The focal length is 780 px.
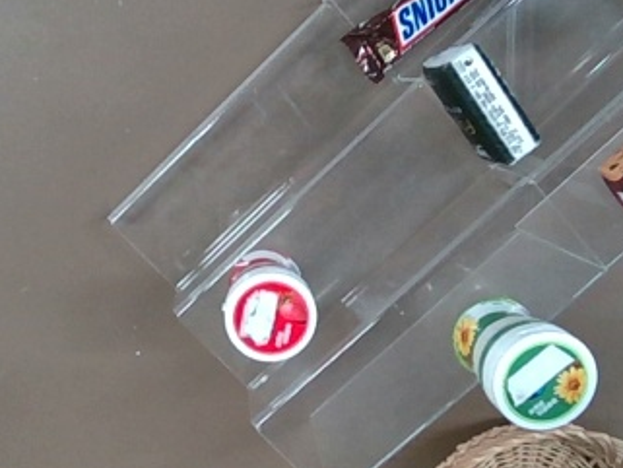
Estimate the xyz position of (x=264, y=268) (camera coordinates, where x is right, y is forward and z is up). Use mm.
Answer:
(-26, 420, -19)

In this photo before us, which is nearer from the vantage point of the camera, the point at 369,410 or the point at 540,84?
the point at 369,410

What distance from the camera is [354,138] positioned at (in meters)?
0.595

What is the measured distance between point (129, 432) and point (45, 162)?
23.0 cm

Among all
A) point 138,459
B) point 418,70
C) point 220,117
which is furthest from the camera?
point 138,459

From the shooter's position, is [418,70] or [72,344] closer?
[418,70]

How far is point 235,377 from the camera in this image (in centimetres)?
62.0

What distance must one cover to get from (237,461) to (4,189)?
0.952 ft

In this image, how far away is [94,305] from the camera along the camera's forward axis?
60.0cm

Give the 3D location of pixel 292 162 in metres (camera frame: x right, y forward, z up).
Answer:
(-0.015, 0.596, 0.055)

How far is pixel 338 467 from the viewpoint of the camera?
1.747 ft

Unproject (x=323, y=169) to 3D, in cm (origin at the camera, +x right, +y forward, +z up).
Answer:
(0.8, 59.6, 4.9)

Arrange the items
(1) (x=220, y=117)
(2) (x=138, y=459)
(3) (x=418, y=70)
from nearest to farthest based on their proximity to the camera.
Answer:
(3) (x=418, y=70)
(1) (x=220, y=117)
(2) (x=138, y=459)

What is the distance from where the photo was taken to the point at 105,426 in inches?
24.33

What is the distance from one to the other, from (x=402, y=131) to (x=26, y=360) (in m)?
0.349

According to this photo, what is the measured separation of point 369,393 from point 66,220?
0.267 metres

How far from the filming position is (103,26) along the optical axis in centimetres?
56.4

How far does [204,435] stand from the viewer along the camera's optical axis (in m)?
0.627

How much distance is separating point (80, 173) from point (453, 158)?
0.286 m

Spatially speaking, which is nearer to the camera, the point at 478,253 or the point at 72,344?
the point at 478,253

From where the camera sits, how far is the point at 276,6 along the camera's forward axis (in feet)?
1.885

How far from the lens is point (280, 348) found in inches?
16.27

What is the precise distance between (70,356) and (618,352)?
0.445 metres
